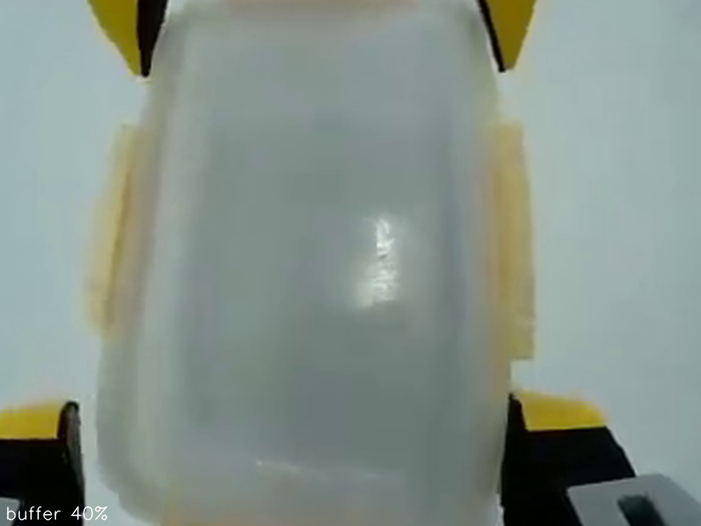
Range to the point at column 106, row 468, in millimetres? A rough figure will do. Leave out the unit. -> 162
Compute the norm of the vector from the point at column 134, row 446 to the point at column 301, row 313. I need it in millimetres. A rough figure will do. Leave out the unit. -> 97
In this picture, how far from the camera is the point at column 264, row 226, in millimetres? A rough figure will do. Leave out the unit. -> 177
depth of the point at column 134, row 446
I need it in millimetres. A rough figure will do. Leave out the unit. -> 160
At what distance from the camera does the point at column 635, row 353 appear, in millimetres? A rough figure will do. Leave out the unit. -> 162
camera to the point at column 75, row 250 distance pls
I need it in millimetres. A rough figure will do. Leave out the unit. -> 181
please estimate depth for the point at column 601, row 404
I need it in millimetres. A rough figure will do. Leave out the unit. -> 160
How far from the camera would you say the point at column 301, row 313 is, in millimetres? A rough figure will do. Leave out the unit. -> 180
